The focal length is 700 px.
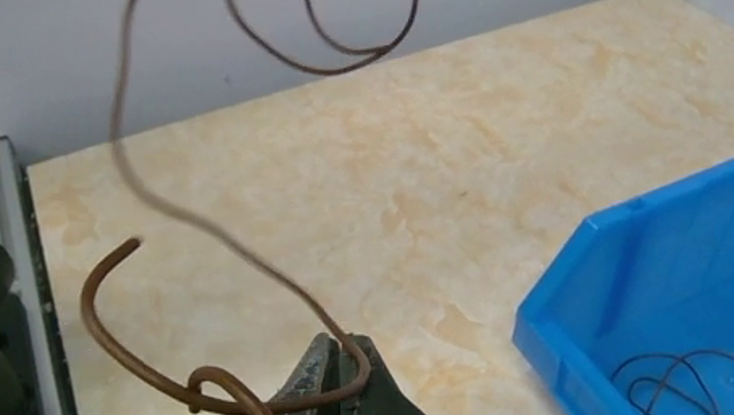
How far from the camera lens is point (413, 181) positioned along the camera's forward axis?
57.3cm

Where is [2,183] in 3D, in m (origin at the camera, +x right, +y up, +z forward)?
(-0.310, 0.020, 0.591)

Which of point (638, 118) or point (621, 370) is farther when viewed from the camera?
point (638, 118)

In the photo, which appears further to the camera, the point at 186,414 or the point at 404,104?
the point at 404,104

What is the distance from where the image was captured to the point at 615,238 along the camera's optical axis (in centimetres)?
38.1

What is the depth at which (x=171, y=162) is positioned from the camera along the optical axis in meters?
0.605

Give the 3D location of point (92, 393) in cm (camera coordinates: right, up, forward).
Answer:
(-17.4, -11.8, 43.4)

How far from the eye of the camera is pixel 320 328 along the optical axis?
46.6 cm

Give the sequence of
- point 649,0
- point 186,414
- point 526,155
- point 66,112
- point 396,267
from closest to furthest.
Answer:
point 186,414 → point 396,267 → point 526,155 → point 66,112 → point 649,0

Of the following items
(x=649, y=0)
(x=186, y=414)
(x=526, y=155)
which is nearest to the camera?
(x=186, y=414)

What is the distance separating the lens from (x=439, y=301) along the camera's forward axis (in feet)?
1.572

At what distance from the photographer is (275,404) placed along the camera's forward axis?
0.099m

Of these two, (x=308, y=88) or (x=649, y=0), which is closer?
(x=308, y=88)

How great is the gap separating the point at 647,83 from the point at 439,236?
28.9 centimetres

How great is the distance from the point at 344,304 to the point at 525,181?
0.622 feet

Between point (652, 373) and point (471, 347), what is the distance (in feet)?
0.366

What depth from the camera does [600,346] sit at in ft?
1.445

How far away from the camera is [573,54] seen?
711 millimetres

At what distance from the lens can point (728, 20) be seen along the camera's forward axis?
29.55 inches

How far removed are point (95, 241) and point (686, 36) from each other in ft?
1.996

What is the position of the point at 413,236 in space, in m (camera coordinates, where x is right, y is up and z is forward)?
(0.035, -0.023, 0.527)

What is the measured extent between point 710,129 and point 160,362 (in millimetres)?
492

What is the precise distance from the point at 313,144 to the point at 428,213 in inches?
5.20
